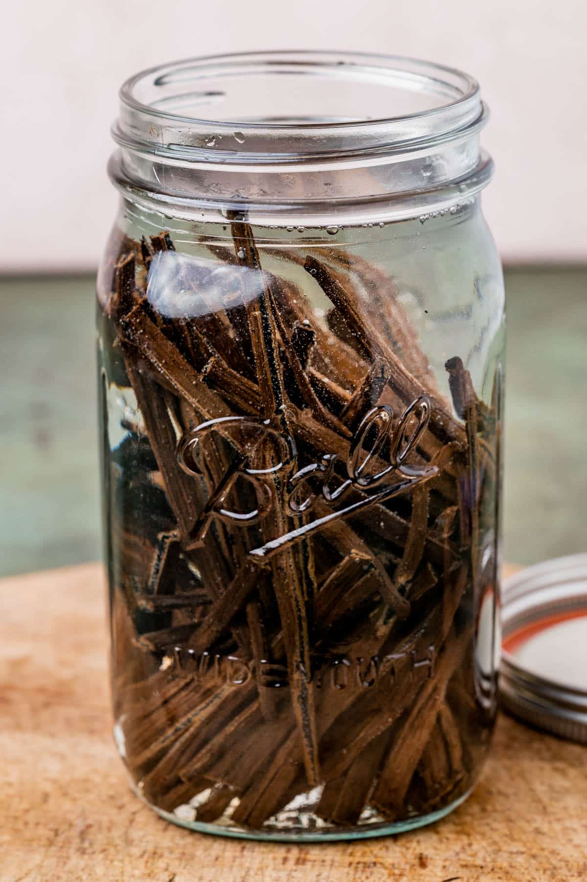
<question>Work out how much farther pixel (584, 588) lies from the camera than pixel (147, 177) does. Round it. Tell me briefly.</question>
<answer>0.11 m farther.</answer>
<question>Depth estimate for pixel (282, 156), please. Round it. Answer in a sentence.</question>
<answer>Its depth is about 0.36 m.</answer>
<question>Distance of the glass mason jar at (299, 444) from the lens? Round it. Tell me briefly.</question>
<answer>Around 0.37 m.</answer>
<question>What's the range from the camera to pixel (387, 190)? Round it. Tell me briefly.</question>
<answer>About 0.37 m.</answer>
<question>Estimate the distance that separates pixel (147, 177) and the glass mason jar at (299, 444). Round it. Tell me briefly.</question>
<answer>Somewhere around 0.07 m.</answer>
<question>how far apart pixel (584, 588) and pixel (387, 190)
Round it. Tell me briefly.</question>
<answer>Estimated: 0.16 m.</answer>
